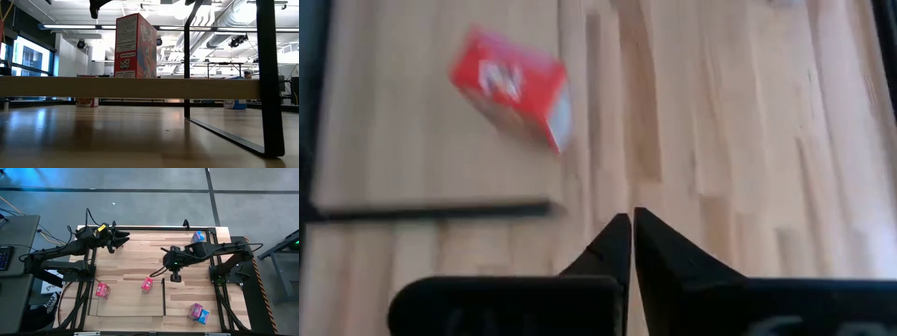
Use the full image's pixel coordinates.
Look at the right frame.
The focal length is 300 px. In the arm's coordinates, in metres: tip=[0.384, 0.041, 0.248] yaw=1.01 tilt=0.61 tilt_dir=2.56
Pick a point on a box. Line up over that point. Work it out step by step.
Box: pixel (509, 89)
Where the gripper would land: (611, 237)
Error right in the picture ~ -0.073 m
Error up in the picture ~ 0.094 m
Picture right, in the arm's axes = (cos(yaw), sin(yaw)) = (cos(1.01), sin(1.01)) = (0.532, 0.847)
Picture up, in the arm's axes = (-sin(yaw), cos(yaw)) = (-0.847, 0.532)
Move = error right * picture right + error up * picture up = -0.073 * (0.532, 0.847) + 0.094 * (-0.847, 0.532) = (-0.118, -0.012) m
New position = tip + move = (0.384, 0.041) + (-0.118, -0.012) = (0.266, 0.029) m
Length of the move = sqrt((-0.118)**2 + (-0.012)**2) = 0.119 m
Lined up already (within 0.02 m)? 0.119 >= 0.02, so no
